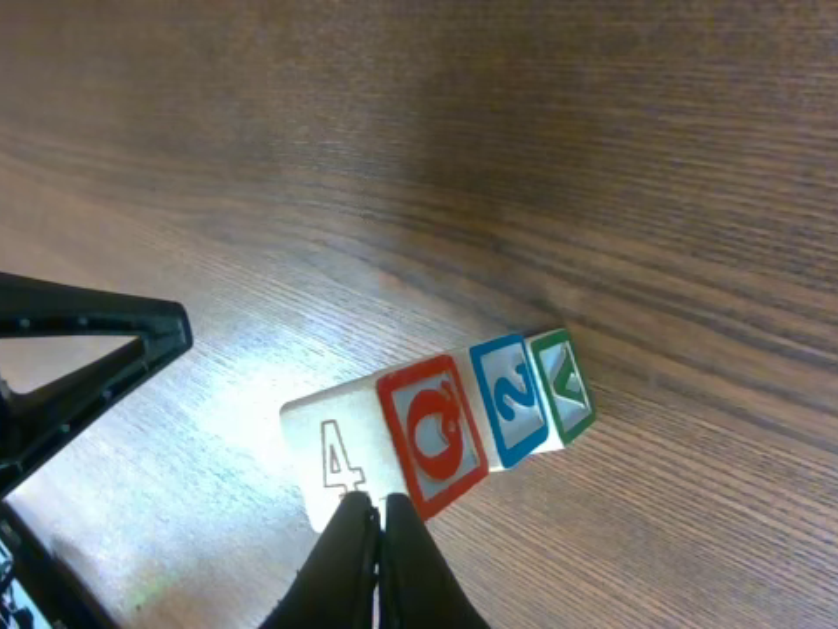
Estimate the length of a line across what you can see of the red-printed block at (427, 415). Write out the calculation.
Real size ≈ 2.8 cm
Edges: (411, 365), (455, 498)
Size in pixels = sqrt((455 - 411)^2 + (498 - 365)^2) = 140 px
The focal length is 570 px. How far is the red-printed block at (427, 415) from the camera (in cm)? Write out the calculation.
Distance from the camera = focal length * real size / size in pixels = 570 * 2.8 / 140 = 11.4 cm
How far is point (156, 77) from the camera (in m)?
0.29
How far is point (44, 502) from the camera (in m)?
0.46
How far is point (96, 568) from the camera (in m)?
0.41
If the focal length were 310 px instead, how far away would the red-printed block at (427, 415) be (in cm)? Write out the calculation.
Distance from the camera = focal length * real size / size in pixels = 310 * 2.8 / 140 = 6.2 cm
